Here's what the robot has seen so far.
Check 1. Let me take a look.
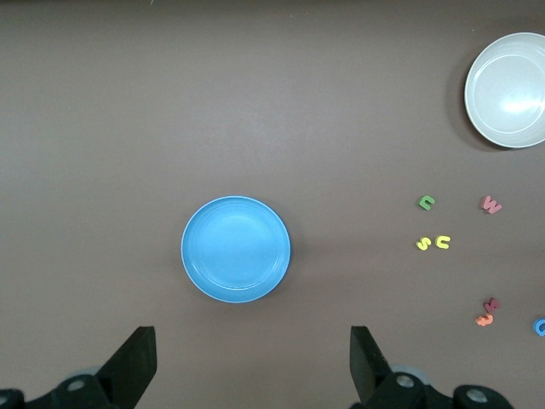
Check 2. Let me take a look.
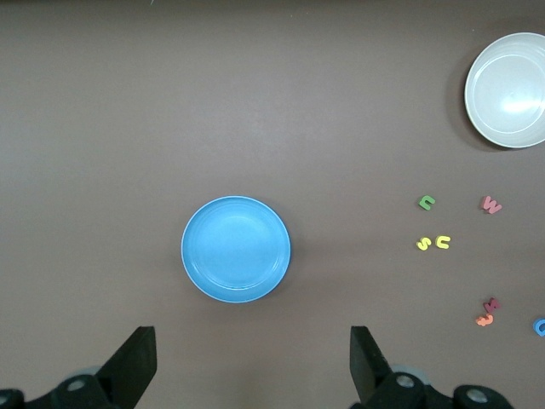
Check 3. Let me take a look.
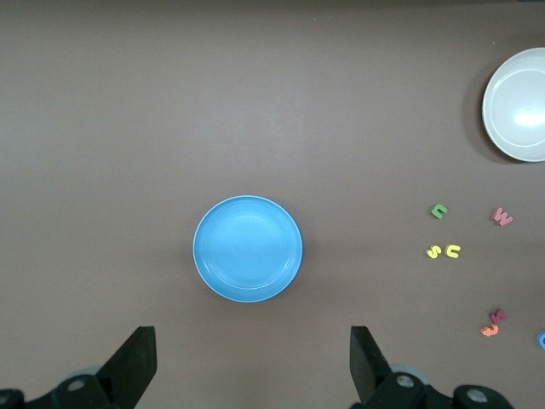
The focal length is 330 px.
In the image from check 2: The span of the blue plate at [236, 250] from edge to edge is 0.200 m.
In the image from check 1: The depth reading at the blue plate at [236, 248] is 0.617 m.
